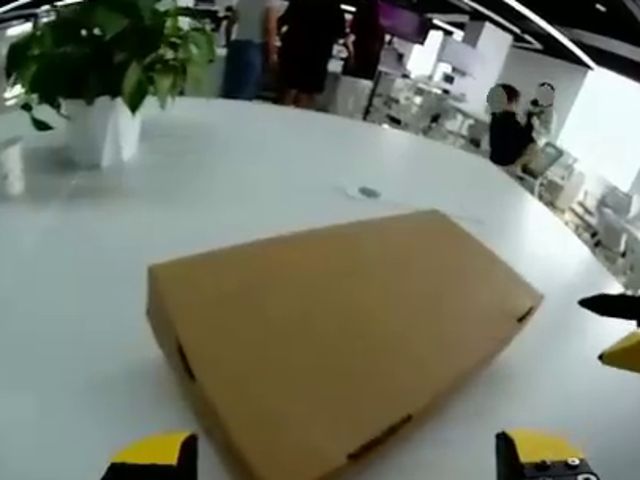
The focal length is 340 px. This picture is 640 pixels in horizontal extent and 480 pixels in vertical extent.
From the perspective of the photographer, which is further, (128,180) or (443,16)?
(443,16)

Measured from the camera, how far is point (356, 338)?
0.586 ft

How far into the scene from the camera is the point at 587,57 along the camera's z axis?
368.1 cm

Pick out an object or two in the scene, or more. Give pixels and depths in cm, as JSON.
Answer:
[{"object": "shoe box", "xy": [338, 332], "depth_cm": 17.9}]

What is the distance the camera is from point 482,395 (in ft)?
0.870

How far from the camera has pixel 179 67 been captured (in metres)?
0.463

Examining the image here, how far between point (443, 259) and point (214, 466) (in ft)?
0.782

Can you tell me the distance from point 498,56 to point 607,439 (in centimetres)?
669.4

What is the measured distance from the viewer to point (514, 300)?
245mm

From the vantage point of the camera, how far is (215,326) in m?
0.165

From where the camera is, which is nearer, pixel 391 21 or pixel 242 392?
pixel 242 392

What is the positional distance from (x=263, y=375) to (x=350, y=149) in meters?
0.687

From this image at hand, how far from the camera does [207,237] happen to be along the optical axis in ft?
1.235

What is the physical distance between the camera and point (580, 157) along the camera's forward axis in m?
4.011

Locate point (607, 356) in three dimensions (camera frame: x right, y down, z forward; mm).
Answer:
(180, 65, 142)

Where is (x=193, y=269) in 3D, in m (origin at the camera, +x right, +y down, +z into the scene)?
(-0.078, 0.016, 0.196)

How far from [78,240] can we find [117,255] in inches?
2.69

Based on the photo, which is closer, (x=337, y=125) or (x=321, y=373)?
(x=321, y=373)
